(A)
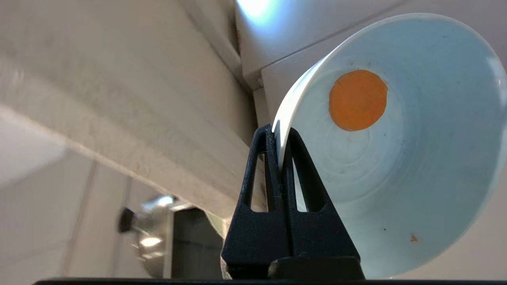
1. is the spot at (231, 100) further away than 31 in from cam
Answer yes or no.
No.
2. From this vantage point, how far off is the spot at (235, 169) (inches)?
11.0 in.
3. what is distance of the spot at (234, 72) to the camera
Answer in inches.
19.3 in.
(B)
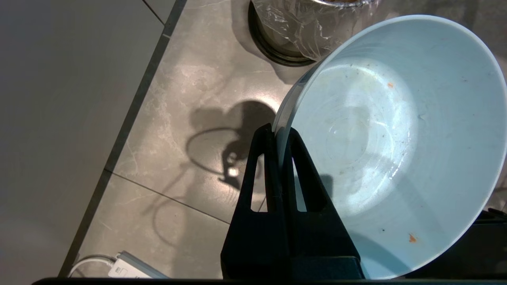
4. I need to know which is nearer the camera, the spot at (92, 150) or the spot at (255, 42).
The spot at (92, 150).
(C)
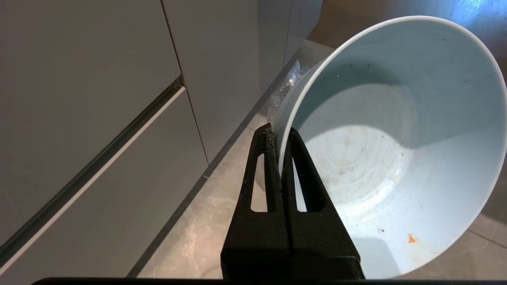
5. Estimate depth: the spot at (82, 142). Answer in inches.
13.3 in.
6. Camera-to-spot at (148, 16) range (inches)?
13.4 in.
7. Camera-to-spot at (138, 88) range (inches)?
15.1 in.
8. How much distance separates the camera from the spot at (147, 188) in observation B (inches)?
25.8 in.
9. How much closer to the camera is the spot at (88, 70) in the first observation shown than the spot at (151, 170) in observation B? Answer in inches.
19.7 in.
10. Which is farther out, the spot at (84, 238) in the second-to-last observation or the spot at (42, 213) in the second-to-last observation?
The spot at (84, 238) in the second-to-last observation.
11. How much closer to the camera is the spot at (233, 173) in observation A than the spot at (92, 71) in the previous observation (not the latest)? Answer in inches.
3.2 in.
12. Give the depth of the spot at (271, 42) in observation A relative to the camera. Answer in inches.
19.8 in.
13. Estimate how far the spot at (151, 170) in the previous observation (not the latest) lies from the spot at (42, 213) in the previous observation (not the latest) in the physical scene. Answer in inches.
10.7 in.
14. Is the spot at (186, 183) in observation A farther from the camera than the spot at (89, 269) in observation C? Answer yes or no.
No.
